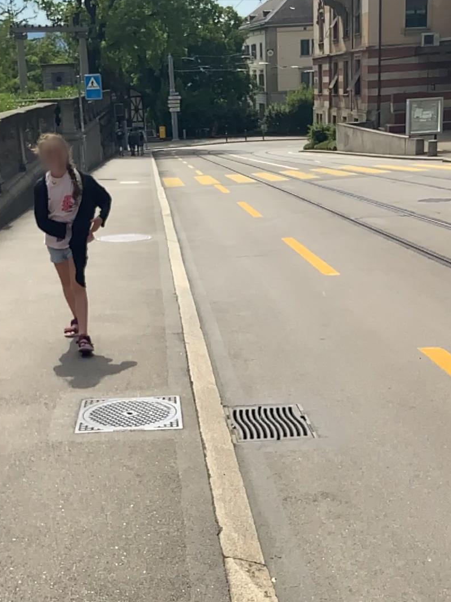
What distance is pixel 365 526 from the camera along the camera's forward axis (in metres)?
3.35

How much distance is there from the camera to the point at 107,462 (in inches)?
149

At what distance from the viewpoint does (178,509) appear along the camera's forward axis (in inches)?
131

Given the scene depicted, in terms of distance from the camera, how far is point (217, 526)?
124 inches

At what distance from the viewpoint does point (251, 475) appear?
3913mm

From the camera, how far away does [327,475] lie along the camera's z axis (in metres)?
3.83
